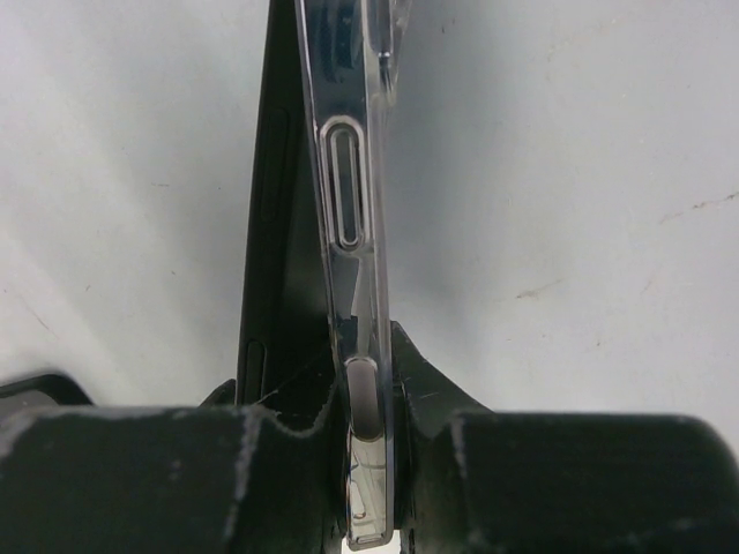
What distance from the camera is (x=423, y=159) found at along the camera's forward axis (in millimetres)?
140

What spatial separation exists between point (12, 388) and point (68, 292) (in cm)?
9.3

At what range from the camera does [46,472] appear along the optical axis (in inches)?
1.26

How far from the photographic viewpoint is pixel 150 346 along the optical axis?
21.5 cm

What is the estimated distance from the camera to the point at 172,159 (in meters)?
0.164

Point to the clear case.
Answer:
(345,173)

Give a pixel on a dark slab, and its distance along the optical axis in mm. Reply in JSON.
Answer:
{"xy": [268, 230], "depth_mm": 96}

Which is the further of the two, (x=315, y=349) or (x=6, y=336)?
(x=6, y=336)

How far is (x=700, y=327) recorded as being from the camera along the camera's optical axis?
14.2 cm

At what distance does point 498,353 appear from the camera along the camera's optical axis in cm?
16.6

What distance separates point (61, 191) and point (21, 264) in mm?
56

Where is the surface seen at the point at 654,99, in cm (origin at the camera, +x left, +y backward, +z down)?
(-7.3, -11.6, -4.7)

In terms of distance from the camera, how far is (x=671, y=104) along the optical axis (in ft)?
0.380

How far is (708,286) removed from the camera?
135mm

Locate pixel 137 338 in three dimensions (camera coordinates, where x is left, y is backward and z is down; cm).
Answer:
(11.3, -21.5, 2.8)

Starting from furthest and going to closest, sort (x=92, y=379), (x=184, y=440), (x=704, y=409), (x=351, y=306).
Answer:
(x=92, y=379)
(x=704, y=409)
(x=351, y=306)
(x=184, y=440)

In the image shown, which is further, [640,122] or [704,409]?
[704,409]

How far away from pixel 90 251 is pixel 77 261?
1.1cm
